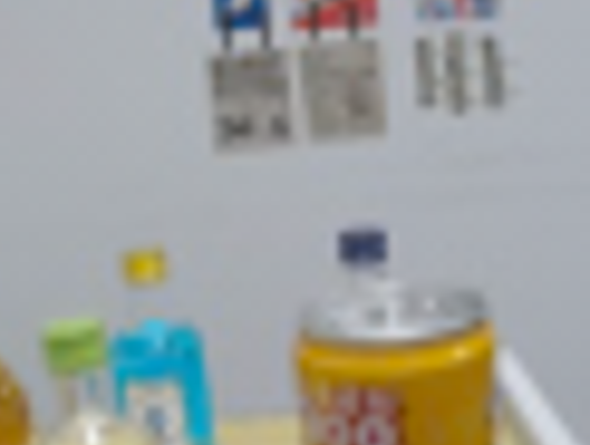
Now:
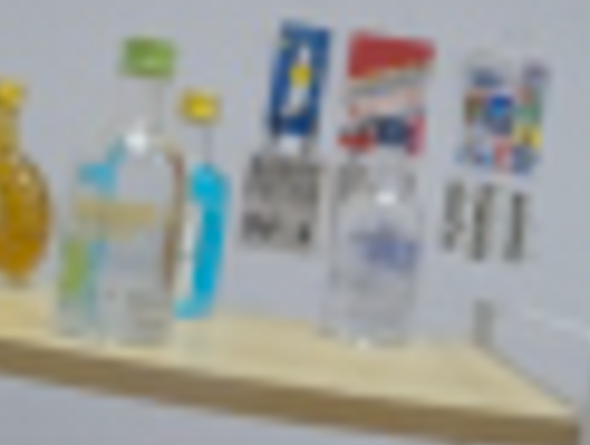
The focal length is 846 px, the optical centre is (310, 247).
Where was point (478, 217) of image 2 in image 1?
[451, 70]
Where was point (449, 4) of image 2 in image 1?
out of view
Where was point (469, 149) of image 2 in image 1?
[427, 5]
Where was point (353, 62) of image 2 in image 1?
out of view
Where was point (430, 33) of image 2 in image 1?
out of view
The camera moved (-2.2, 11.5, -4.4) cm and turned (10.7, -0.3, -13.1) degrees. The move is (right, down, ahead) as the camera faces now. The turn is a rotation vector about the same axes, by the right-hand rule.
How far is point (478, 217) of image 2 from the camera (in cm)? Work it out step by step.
In image 1: (451, 70)
Lens distortion: small
With the camera's turn undone = (451, 70) rotated by (-10.7, 0.3, 13.1) degrees = (471, 265)
Disparity in y = 265 - 217 = 48 px
Pixels from centre = 265 - 247 = 18 px
Depth = (focal length * move down - pixels from centre * move ahead) / disparity = (846 * 11.5 - 18 * (-4.4)) / 48 = (9729 - (-79.2)) / 48 = 9808.2 / 48 = 204.3 cm
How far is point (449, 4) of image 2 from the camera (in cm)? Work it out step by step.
In image 1: out of view, so can't triangulate
Depth by eye ~ 206.1 cm
